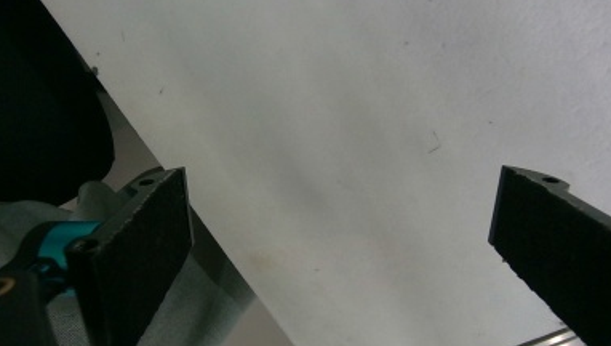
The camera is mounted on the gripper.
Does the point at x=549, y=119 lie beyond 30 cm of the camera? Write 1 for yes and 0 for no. 0
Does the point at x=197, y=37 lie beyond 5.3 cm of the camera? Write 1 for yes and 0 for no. 1
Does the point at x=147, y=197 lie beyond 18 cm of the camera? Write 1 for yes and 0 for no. 0
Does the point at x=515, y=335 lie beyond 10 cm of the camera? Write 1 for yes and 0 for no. 1
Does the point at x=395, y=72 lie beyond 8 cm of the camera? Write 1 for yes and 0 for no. 1
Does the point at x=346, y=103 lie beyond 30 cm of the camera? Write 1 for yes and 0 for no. 0
